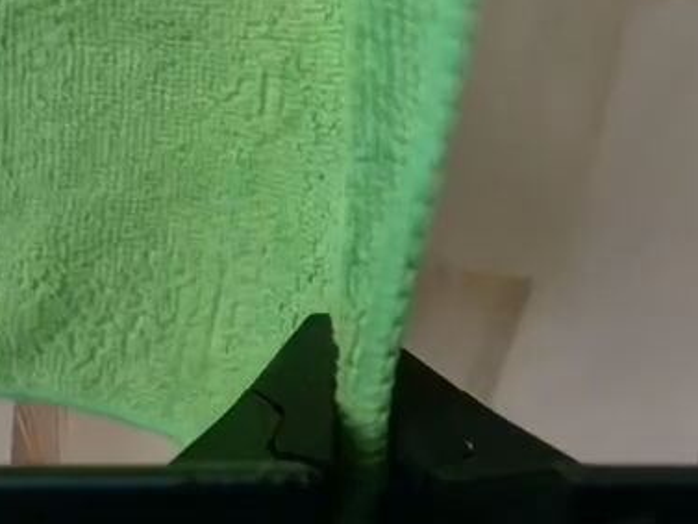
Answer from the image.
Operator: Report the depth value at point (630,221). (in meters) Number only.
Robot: 0.152
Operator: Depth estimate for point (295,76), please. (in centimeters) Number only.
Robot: 13.7
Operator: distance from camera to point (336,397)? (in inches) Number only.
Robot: 2.9
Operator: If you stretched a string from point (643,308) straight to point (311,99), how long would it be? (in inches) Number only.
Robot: 3.8
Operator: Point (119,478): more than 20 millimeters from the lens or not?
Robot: Yes
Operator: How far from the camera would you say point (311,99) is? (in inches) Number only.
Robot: 5.4
